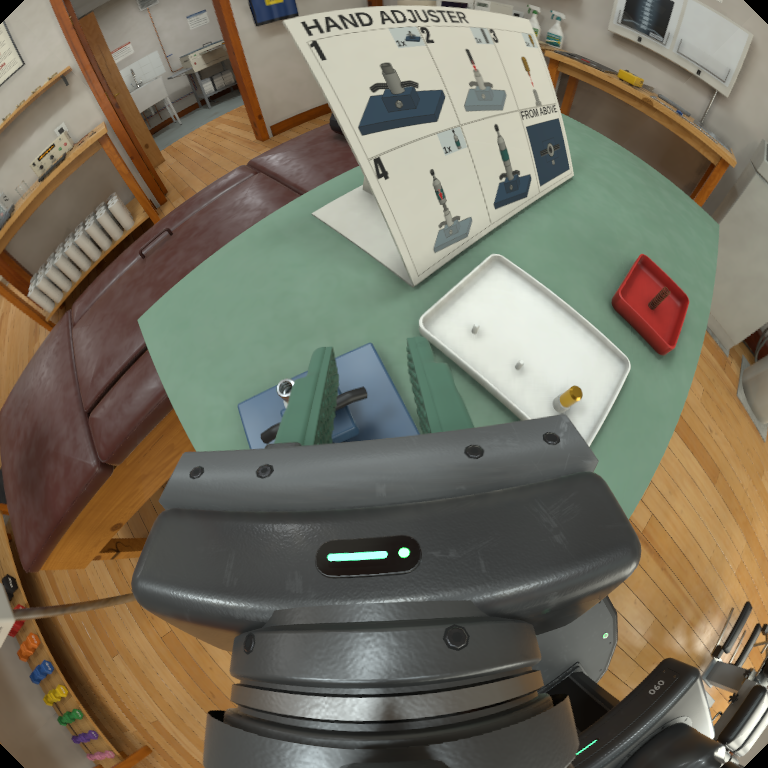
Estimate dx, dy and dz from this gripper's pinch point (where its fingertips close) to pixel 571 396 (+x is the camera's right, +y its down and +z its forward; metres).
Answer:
(0.166, 0.024, 0.074)

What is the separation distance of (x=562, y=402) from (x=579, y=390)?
0.83 inches

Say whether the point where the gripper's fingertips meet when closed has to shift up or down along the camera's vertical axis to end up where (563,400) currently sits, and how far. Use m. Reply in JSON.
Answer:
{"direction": "down", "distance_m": 0.028}

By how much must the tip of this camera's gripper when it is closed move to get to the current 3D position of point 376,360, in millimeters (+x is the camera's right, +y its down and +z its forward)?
(0, -8, 117)

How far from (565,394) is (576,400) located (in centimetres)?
1.3

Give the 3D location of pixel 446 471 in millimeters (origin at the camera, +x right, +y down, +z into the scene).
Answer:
(14, 19, 67)

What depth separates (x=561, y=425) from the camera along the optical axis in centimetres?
7.4

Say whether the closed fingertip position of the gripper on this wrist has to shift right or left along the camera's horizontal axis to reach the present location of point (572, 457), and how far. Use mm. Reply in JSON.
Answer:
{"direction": "right", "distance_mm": 51}

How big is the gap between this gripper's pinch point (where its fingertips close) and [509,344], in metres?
0.185

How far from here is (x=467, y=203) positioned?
0.313 meters

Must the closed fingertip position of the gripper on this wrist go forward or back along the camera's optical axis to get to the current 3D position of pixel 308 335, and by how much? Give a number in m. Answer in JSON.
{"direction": "forward", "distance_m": 0.149}

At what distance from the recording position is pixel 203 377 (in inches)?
11.89

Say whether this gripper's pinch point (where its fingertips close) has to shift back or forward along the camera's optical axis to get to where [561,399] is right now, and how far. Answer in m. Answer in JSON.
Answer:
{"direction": "forward", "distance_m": 0.091}

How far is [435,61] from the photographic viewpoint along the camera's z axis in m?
0.207

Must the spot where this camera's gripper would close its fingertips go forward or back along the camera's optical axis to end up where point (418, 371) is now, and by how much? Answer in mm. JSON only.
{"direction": "back", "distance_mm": 34}

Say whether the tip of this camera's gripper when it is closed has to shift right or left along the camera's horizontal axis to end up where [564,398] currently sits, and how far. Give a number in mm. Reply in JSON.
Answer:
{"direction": "right", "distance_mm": 165}

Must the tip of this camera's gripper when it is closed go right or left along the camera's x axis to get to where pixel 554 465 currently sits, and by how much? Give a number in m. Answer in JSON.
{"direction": "right", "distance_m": 0.045}

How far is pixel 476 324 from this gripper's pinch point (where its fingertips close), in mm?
163

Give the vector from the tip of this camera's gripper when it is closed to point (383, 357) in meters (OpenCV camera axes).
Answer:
(0.006, -0.012, 0.136)
